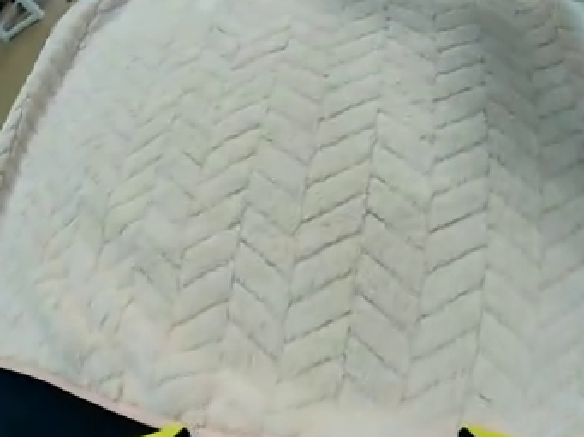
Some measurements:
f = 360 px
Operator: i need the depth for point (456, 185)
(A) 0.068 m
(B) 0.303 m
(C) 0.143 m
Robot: C
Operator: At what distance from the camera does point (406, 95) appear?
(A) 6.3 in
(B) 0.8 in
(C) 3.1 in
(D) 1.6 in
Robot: A
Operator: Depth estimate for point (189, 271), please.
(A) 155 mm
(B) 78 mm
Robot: A
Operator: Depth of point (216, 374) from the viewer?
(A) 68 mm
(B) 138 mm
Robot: B
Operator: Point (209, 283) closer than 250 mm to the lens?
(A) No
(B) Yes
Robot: B
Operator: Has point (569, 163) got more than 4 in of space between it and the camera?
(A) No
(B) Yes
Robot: B
